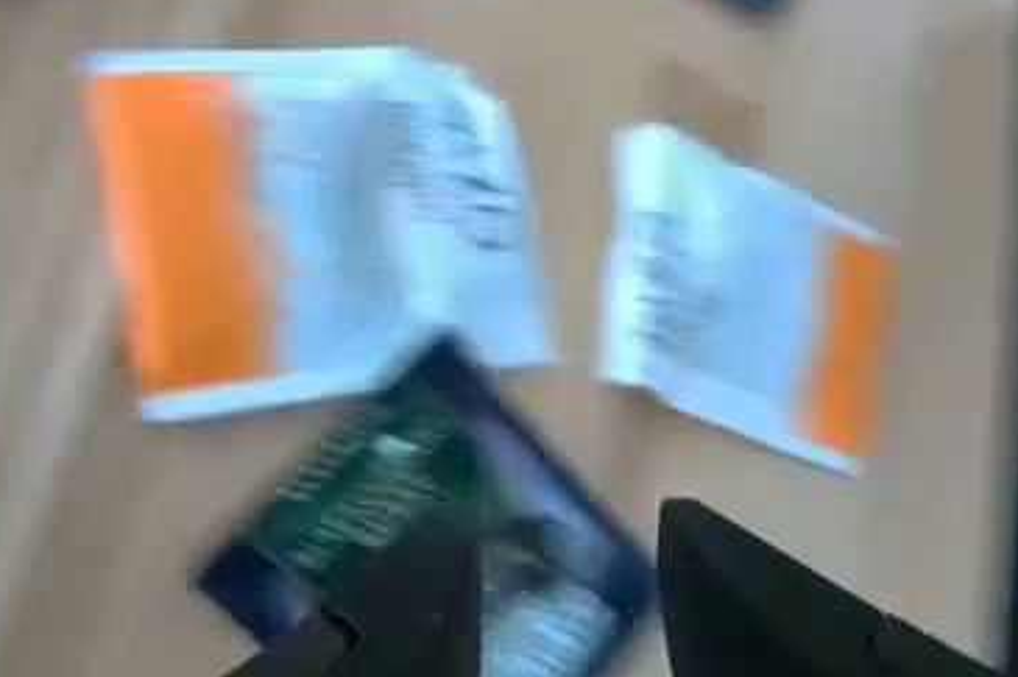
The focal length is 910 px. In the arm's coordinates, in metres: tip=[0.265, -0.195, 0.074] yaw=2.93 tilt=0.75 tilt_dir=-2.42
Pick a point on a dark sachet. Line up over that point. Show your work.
Dark sachet: pixel (428, 449)
Spot straight below the gripper: (384, 565)
Error right in the picture ≈ 0.008 m
Error up in the picture ≈ 0.022 m
Picture right, in the arm's axes = (cos(yaw), sin(yaw)) = (cos(2.93), sin(2.93)) = (-0.978, 0.210)
Picture up, in the arm's axes = (-sin(yaw), cos(yaw)) = (-0.210, -0.978)
Move = error right × picture right + error up × picture up = 0.008 × (-0.978, 0.210) + 0.022 × (-0.210, -0.978) = (-0.012, -0.020) m
Target = tip + move = (0.265, -0.195) + (-0.012, -0.020) = (0.253, -0.215) m
Distance to move = √((-0.012)² + (-0.020)²) = 0.023 m
Lined up to begin with (within 0.02 m)? 0.023 ≥ 0.02, so no
